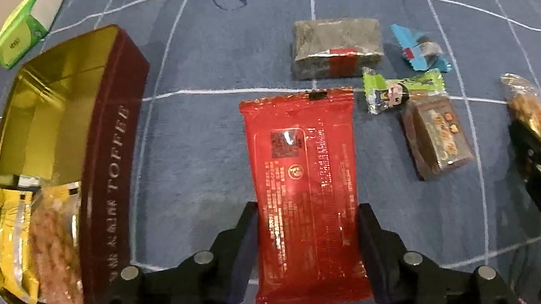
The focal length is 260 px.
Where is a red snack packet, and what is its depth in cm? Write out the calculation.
Pixel: (306, 181)
Edge pixels: (257, 205), (357, 196)
Apparent size = √((357 - 257)² + (205 - 196)²) = 100 px
Actual size ≈ 4.4 cm
Distance from the camera = focal length × actual size / apparent size = 260 × 4.4 / 100 = 11.4 cm
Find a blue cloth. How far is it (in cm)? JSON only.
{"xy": [212, 143], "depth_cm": 16.3}
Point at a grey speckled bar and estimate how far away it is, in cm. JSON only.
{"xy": [337, 51], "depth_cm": 15.9}
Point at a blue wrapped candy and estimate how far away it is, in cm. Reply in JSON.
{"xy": [420, 51], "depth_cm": 16.5}
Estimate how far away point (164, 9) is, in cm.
20.6
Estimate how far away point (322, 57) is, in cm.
15.9
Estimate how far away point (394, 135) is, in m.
0.168
